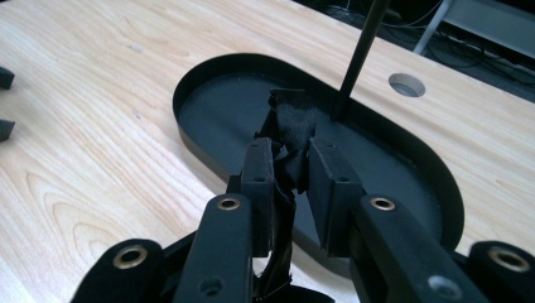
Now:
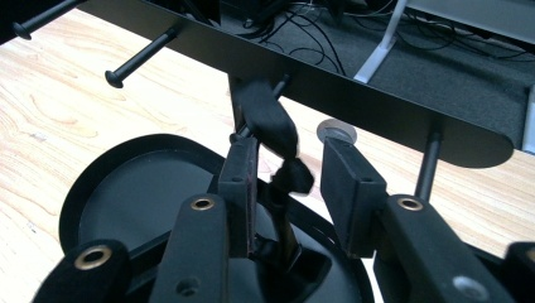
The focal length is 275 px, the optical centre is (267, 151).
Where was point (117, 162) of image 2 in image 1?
[212, 74]
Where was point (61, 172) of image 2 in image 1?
[158, 77]
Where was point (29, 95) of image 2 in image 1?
[123, 16]
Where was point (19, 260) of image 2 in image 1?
[128, 136]
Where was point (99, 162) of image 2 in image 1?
[200, 68]
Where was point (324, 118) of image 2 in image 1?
[394, 71]
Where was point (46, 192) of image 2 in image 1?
[146, 90]
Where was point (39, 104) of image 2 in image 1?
[133, 24]
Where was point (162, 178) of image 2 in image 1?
[251, 94]
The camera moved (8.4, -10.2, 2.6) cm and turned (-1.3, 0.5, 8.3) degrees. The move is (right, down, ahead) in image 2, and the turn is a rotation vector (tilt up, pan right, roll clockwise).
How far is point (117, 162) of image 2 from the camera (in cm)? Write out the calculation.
Same point in image 1: (212, 74)
Lens distortion: small
Without the rotation = (212, 74) rotated by (1.3, -0.5, -8.3) degrees = (198, 76)
Parallax in y = 76 - 162 = -86 px
Pixels from centre = 76 - 151 = -75 px
Depth = (focal length * move down - pixels from centre * move ahead) / parallax = (275 * (-10.2) - (-75) * 2.6) / (-86) = (-2805 - (-195)) / (-86) = -2610 / (-86) = 30.3 cm
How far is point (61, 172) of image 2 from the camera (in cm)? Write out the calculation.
Same point in image 1: (158, 77)
Lens distortion: small
Without the rotation = (158, 77) rotated by (1.3, -0.5, -8.3) degrees = (144, 87)
Parallax in y = 87 - 172 = -85 px
Pixels from centre = 87 - 151 = -64 px
Depth = (focal length * move down - pixels from centre * move ahead) / parallax = (275 * (-10.2) - (-64) * 2.6) / (-85) = (-2805 - (-166.4)) / (-85) = -2638.6 / (-85) = 31.0 cm
